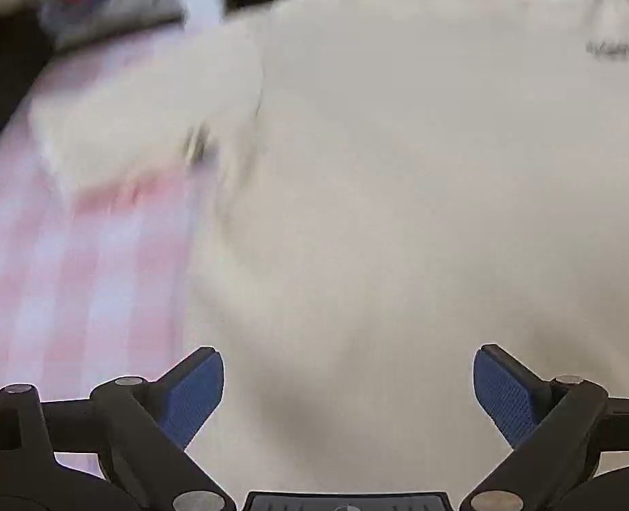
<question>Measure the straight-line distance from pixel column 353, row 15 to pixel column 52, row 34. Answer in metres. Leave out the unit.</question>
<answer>0.354</answer>
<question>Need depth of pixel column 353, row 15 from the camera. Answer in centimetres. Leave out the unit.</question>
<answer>43.1</answer>
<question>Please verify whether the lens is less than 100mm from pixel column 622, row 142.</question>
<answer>nope</answer>
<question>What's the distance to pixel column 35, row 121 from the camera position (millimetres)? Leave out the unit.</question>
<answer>385</answer>
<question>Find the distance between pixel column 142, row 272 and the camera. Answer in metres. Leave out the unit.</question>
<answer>0.266</answer>
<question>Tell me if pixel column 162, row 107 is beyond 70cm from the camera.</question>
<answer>nope</answer>
